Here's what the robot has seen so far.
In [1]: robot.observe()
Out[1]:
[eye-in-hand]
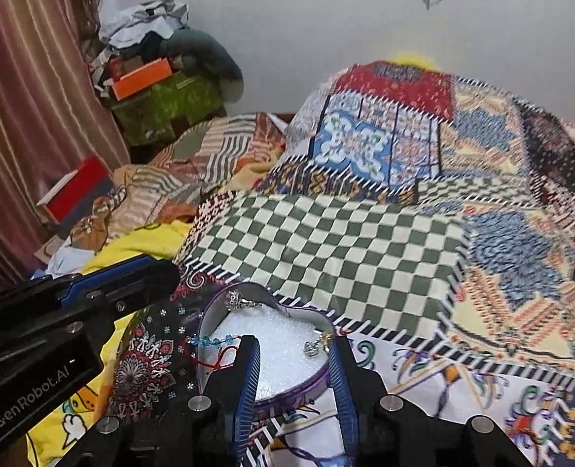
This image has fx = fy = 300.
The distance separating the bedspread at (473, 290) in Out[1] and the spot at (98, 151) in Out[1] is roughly 70.1 inches.
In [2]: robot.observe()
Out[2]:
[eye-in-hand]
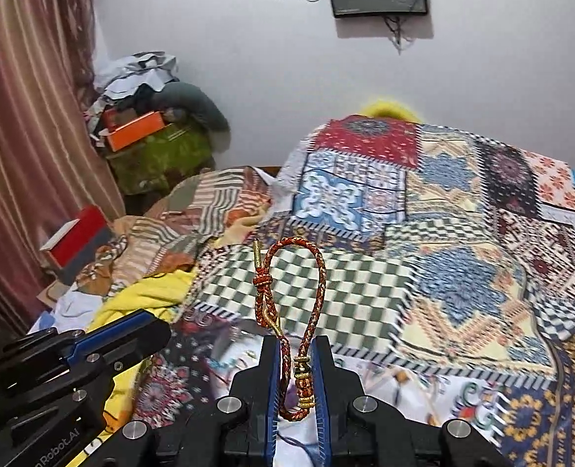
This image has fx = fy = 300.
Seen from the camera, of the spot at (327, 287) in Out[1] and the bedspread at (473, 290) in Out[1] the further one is the spot at (327, 287) in Out[1].
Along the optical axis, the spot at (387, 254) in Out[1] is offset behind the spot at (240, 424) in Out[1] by 6.5 inches.
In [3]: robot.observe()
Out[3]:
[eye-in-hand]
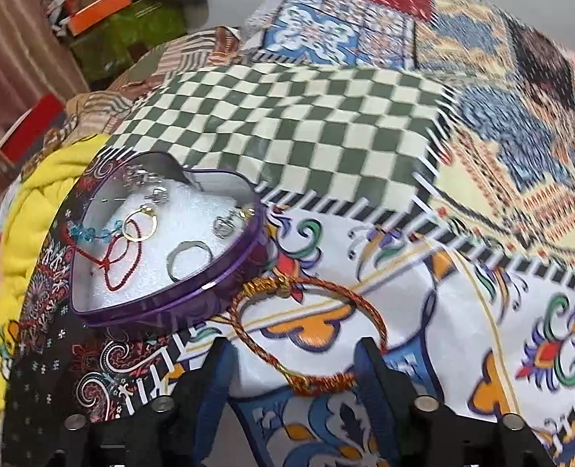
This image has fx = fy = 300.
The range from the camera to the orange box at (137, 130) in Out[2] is 50.5 inches.
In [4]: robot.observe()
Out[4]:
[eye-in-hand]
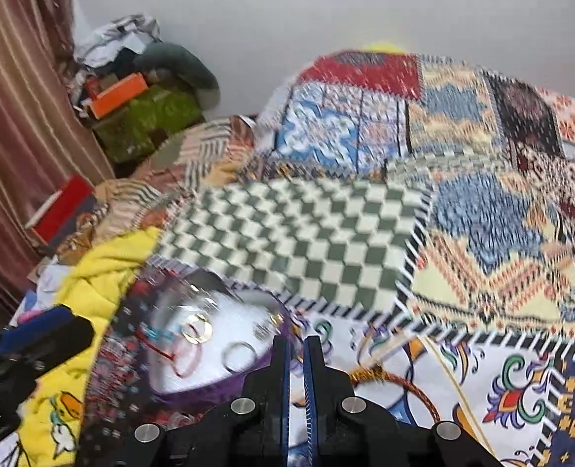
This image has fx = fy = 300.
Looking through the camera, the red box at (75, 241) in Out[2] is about 37.1 inches away.
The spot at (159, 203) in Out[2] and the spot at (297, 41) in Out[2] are 37.6 inches apart.
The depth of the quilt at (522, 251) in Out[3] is 4.3 inches.
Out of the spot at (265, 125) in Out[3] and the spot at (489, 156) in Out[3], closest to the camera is the spot at (489, 156) in Out[3].
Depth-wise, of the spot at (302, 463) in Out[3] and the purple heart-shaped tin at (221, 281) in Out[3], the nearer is the spot at (302, 463) in Out[3].
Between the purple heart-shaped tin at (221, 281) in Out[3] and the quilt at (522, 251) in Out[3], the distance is 5.4 inches.
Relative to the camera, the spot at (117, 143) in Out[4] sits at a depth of 54.6 inches.
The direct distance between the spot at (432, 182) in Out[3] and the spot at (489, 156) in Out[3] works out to 2.0 inches.
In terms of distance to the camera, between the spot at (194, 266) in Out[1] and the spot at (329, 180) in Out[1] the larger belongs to the spot at (329, 180) in Out[1].
